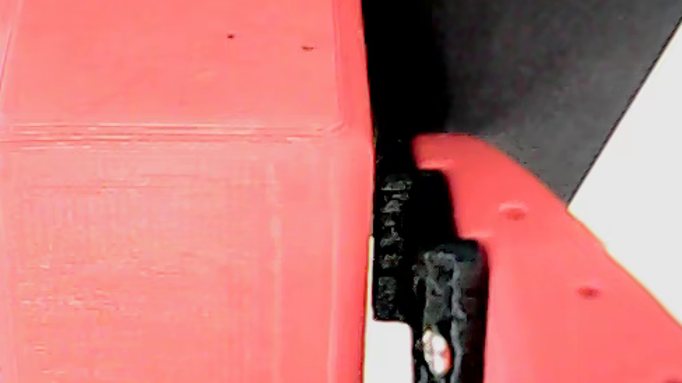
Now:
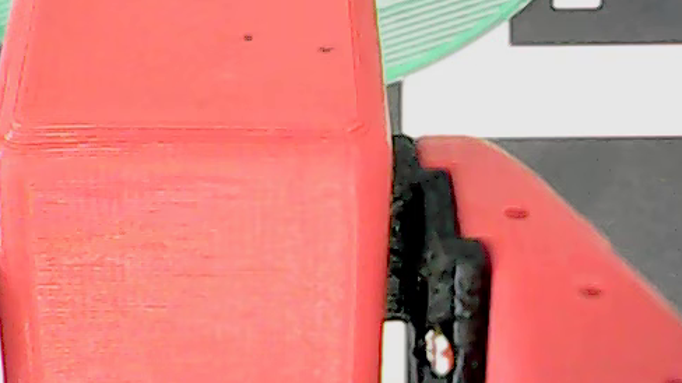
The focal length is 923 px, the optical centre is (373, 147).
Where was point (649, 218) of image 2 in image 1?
out of view
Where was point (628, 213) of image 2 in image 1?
out of view
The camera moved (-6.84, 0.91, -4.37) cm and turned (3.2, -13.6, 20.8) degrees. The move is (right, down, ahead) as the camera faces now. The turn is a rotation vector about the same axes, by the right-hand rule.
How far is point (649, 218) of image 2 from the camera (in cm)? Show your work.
In image 1: out of view, so can't triangulate
Depth ≈ 11.9 cm
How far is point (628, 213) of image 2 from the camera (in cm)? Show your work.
In image 1: out of view, so can't triangulate
Depth ≈ 11.9 cm
